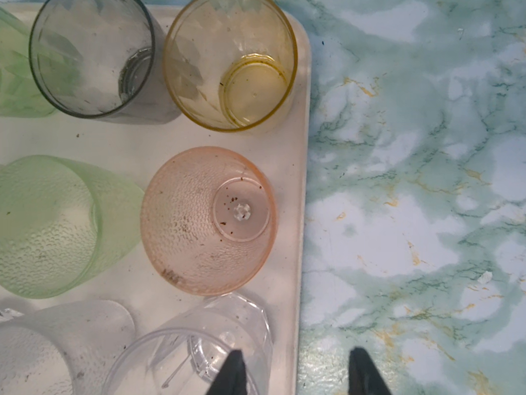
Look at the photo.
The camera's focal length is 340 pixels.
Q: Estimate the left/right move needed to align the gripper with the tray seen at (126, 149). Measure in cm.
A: 12.9cm left to line up with the tray seen at (126, 149).
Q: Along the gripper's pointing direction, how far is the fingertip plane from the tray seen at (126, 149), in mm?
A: About 184mm, forward only.
